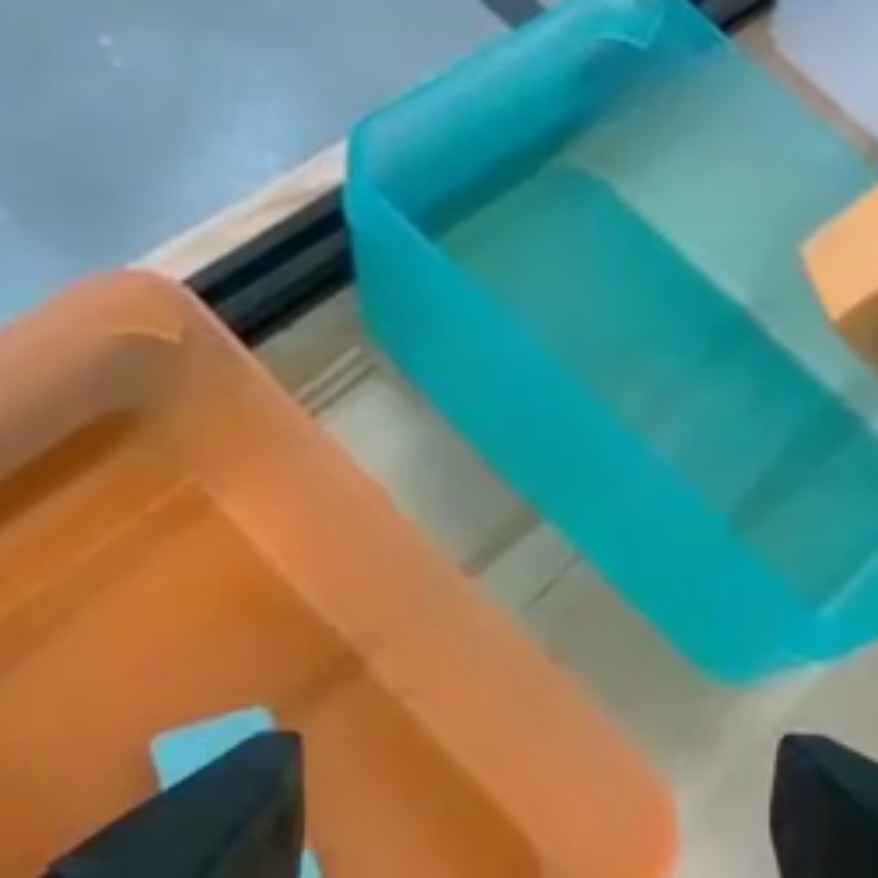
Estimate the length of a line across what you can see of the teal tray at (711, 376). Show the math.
True span ≈ 14.0 cm
Opposite edges: (522, 494), (845, 140)
Span in pixels = sqrt((845 - 522)^2 + (494 - 140)^2) = 479 px
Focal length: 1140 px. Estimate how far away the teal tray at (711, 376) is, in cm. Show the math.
Distance from the camera = focal length * true span / span in pixels = 1140 * 14.0 / 479 = 33.3 cm
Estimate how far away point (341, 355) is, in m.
0.34
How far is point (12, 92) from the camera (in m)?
1.43
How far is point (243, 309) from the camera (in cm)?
32.5
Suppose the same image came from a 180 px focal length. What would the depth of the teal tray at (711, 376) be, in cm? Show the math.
Distance from the camera = focal length * true span / span in pixels = 180 * 14.0 / 479 = 5.3 cm
